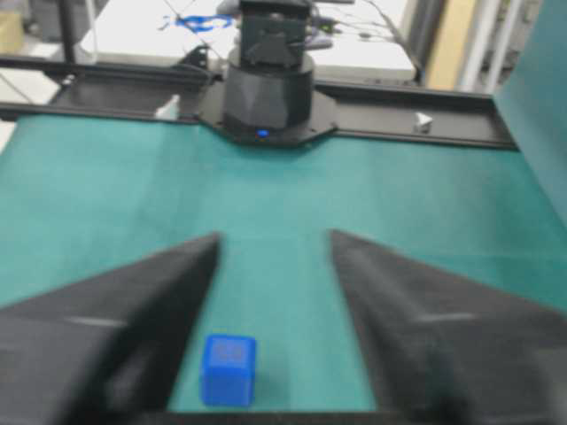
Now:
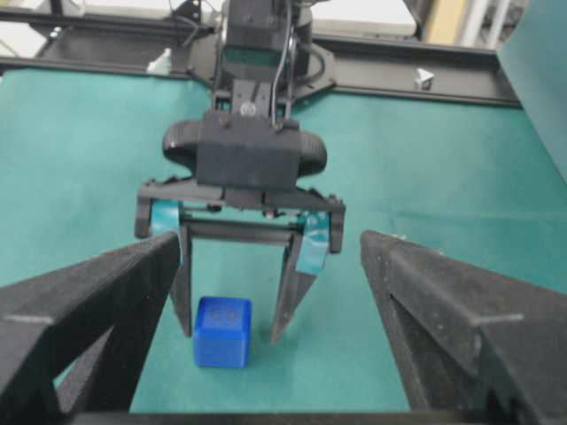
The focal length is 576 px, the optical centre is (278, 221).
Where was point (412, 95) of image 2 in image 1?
[411, 138]
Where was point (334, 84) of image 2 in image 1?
[335, 128]
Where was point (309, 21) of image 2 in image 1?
[311, 68]
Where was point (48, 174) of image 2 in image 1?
[59, 217]
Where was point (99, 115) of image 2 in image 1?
[109, 159]
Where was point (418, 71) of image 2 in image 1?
[417, 115]
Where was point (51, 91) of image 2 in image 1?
[64, 136]
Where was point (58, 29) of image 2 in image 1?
[71, 77]
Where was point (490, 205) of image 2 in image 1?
[489, 245]
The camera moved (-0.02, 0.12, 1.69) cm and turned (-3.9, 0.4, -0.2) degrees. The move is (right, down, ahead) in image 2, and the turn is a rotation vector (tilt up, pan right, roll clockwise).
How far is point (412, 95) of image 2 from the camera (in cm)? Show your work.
Same point in image 1: (411, 138)
Lens distortion: small
With the camera's turn undone = (411, 138) rotated by (3.9, -0.4, 0.2) degrees = (409, 98)
Parallax in x = 409 - 412 = -3 px, too small to triangulate
Estimated depth: about 76.5 cm
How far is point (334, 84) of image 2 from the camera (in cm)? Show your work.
Same point in image 1: (335, 128)
Lens distortion: small
With the camera's turn undone = (335, 128) rotated by (3.9, -0.4, 0.2) degrees = (332, 88)
Parallax in y = 88 - 84 = 4 px, too small to triangulate
Estimated depth: about 74.8 cm
